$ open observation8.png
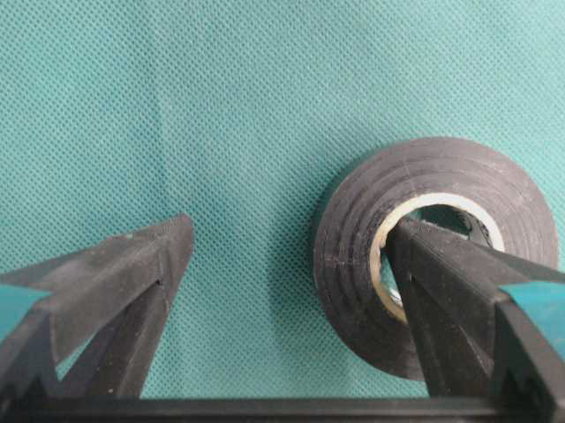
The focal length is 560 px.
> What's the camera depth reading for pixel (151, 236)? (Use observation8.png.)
0.140m
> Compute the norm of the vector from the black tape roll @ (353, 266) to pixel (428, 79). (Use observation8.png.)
0.059m
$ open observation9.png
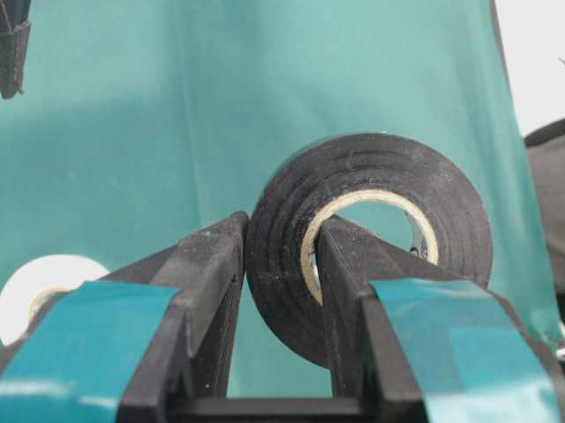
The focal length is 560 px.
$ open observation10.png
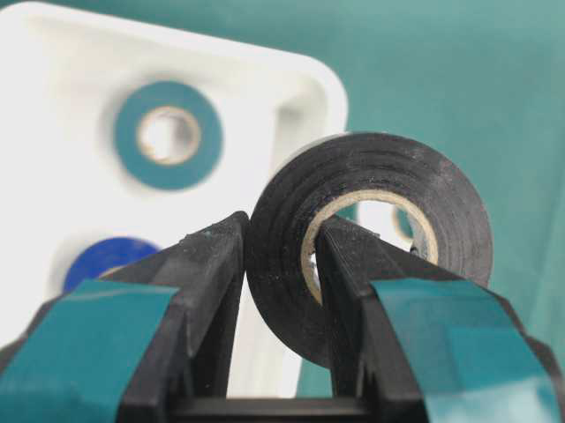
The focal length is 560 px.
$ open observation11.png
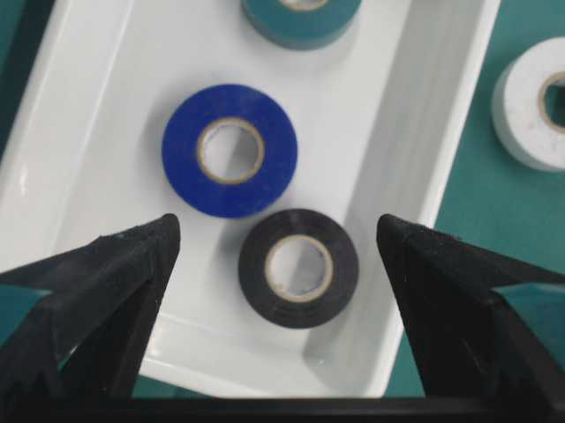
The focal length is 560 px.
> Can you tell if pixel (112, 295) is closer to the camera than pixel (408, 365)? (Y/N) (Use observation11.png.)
Y
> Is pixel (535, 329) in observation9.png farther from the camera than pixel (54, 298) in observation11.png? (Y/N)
Y
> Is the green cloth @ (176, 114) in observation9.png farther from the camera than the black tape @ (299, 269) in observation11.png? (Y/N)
Y
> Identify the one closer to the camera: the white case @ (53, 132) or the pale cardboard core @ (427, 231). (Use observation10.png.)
the pale cardboard core
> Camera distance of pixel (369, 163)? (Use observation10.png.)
0.140m
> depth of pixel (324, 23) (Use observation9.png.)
0.409m
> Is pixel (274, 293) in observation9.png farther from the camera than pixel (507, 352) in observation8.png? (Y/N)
Y
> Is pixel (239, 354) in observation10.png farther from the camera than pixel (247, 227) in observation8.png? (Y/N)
Y
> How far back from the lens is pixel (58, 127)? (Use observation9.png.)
0.393m
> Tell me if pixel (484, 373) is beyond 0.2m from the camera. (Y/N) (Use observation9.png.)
N
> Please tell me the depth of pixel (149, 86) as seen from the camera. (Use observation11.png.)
0.327m
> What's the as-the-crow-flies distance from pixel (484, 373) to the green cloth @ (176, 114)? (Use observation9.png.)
0.351m
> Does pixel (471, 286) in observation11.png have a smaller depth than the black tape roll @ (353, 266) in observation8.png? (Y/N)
Y
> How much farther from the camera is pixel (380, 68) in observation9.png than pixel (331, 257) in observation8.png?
0.261m
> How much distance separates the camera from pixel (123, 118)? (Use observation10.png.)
0.356m
